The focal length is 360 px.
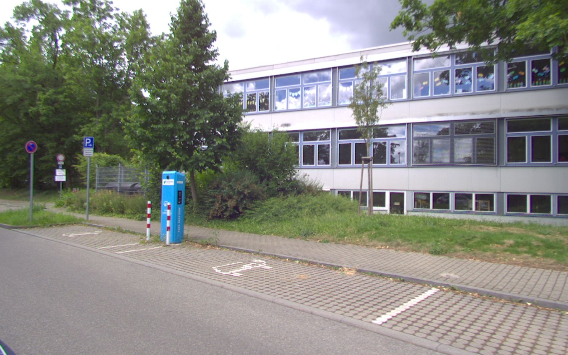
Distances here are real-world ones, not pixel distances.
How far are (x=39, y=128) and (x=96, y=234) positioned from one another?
29.6 m

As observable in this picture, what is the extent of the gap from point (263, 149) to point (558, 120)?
15082 mm

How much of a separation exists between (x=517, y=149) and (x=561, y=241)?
20836 mm

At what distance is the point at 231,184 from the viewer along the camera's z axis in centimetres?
1258

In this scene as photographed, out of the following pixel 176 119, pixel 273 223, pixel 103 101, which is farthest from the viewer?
pixel 103 101

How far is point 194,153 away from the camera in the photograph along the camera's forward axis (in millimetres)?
11298

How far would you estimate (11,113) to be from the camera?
3578 centimetres

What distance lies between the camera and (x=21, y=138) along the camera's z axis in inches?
1313

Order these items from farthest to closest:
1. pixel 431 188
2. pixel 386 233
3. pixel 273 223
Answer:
pixel 431 188 → pixel 273 223 → pixel 386 233

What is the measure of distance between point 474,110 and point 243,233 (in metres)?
15.5

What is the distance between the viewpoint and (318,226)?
394 inches

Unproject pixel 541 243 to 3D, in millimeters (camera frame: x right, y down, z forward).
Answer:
(4896, 1223, 6745)

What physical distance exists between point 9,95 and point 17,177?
26.5 ft

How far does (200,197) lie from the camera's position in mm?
12544

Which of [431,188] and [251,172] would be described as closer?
[251,172]

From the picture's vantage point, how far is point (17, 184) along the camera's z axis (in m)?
41.1

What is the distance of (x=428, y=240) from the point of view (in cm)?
787

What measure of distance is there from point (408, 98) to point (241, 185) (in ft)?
43.8

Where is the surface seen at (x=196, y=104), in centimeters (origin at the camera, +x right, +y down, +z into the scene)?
(-323, -266, 1330)

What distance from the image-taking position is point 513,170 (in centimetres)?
1854

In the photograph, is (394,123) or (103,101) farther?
(103,101)

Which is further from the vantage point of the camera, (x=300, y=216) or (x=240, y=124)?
(x=240, y=124)

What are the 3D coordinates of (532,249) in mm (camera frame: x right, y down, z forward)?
(4628, 1297, 6614)
